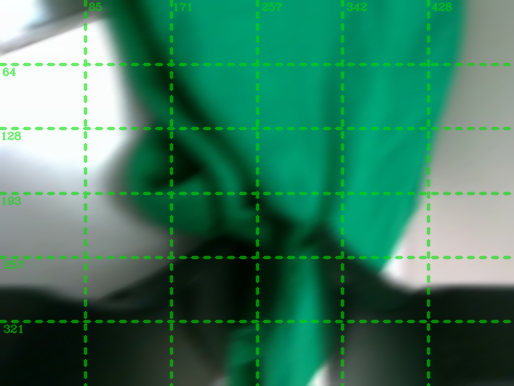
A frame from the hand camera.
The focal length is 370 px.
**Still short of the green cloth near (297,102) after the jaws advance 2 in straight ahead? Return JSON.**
{"result": false}

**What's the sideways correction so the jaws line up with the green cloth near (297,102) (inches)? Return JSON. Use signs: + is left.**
{"left_in": -0.3}

